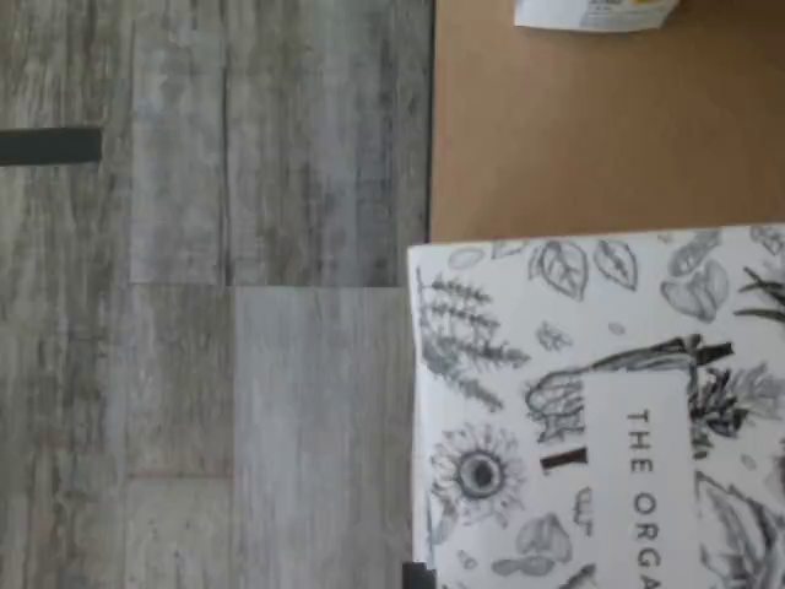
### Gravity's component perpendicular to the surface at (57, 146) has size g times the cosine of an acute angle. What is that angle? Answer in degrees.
about 0°

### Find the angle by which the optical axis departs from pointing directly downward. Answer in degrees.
about 4°

